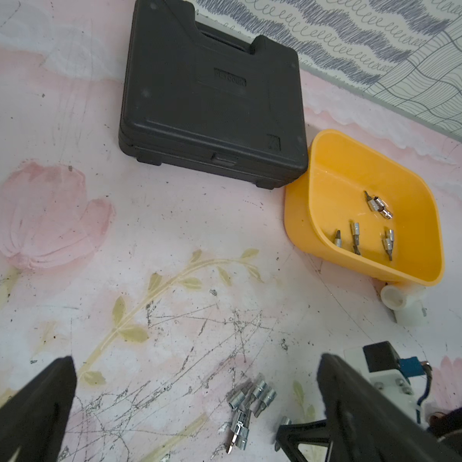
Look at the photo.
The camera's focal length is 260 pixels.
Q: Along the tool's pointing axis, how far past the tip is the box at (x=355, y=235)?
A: 289 millimetres.
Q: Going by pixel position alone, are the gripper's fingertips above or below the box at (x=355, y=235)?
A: Below.
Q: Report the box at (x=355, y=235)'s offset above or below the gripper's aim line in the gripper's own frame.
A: 107 millimetres down.
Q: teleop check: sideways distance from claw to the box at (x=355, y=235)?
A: 247 millimetres right.
